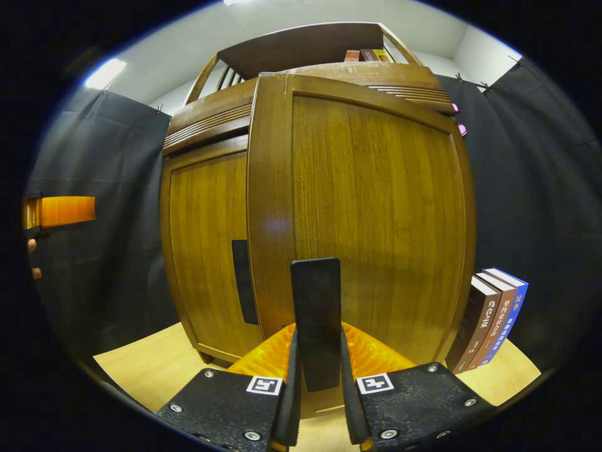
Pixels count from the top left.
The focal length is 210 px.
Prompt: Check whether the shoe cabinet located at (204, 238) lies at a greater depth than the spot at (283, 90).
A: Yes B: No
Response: A: Yes

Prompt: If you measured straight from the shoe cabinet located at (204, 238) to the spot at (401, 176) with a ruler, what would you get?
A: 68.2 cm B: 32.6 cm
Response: B: 32.6 cm

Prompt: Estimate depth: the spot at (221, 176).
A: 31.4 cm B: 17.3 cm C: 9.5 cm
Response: A: 31.4 cm

